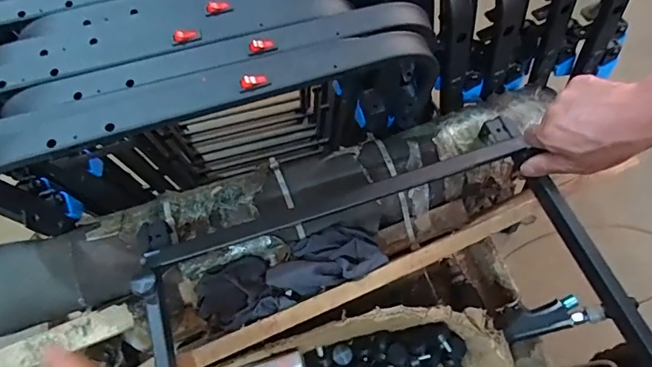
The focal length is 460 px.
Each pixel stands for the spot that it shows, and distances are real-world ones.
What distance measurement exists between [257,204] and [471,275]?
39.9cm

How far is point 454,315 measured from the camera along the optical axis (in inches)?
22.22

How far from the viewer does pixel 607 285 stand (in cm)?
51.0

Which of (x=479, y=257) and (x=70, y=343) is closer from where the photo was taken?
(x=70, y=343)

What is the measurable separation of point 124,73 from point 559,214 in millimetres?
505

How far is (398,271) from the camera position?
0.558 m

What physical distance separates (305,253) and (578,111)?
340 mm

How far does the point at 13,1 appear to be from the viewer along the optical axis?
0.510 metres

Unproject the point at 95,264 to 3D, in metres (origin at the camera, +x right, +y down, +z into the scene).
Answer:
(-0.281, 0.099, 0.560)

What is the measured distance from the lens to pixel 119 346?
661mm

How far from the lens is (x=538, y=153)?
538 millimetres

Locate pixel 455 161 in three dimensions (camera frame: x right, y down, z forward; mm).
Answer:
(157, -26, 558)

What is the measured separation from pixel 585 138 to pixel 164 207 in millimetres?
491

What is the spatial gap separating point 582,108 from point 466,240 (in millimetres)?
202

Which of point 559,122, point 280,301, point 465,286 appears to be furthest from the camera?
point 465,286

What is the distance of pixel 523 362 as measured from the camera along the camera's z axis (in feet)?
2.335

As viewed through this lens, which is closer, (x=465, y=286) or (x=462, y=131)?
(x=462, y=131)

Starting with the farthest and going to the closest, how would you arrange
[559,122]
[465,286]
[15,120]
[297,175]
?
[465,286] > [297,175] > [559,122] > [15,120]

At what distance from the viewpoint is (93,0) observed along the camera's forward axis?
51.2cm

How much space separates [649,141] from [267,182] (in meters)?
0.422

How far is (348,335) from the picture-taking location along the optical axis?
2.086ft

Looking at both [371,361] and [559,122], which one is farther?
[371,361]

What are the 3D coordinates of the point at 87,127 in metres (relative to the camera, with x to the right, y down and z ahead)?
(-0.213, -0.050, 0.410)
